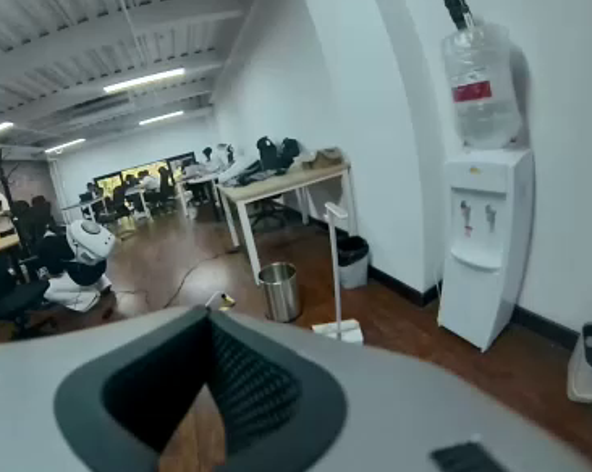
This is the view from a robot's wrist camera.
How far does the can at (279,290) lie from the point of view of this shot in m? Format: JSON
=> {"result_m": 1.5}
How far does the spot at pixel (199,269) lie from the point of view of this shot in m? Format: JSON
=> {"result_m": 2.4}
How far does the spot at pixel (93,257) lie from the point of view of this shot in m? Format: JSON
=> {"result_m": 1.6}
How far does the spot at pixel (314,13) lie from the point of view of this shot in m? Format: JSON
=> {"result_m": 1.2}
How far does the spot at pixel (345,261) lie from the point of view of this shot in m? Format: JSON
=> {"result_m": 1.7}
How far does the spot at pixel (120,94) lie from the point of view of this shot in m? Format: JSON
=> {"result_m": 3.4}
